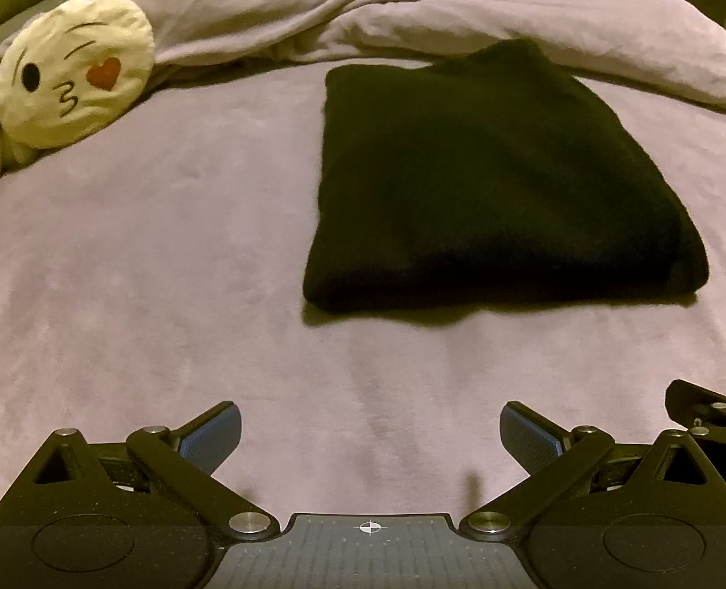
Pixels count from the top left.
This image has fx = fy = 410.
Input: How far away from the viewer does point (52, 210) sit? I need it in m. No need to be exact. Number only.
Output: 0.39
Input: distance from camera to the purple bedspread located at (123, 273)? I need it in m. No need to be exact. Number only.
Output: 0.30
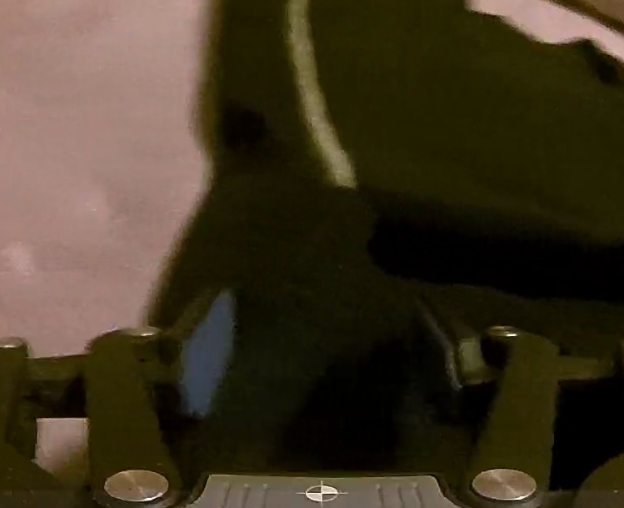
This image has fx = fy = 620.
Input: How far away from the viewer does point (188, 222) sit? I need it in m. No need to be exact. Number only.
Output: 0.21
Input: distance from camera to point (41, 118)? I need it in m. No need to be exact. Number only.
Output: 0.23
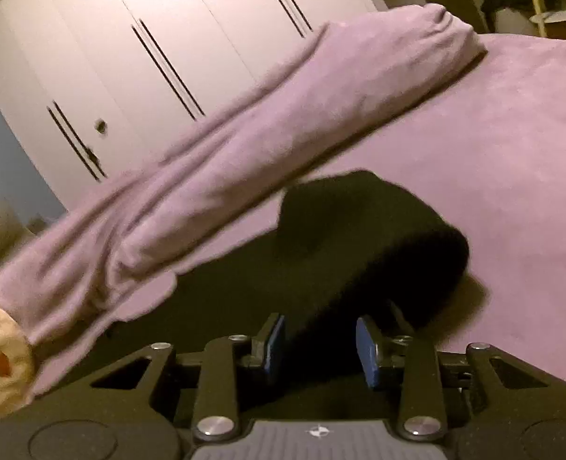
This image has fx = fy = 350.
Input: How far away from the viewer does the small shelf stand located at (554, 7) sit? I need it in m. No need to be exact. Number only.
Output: 1.24
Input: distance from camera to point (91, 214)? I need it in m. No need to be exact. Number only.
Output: 0.67
